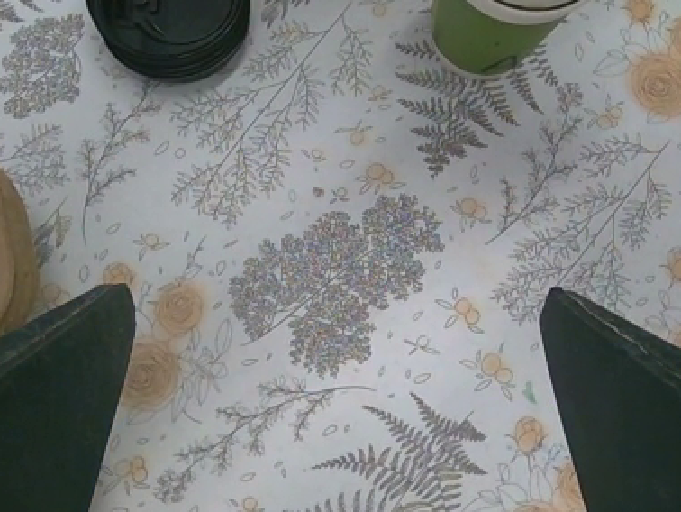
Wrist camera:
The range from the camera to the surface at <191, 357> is 40.6cm.
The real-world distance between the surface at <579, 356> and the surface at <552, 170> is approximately 32.5cm.
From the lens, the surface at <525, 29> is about 36.4cm away.
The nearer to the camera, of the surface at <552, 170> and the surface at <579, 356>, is the surface at <579, 356>.
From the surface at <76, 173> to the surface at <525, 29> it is 27.0cm.
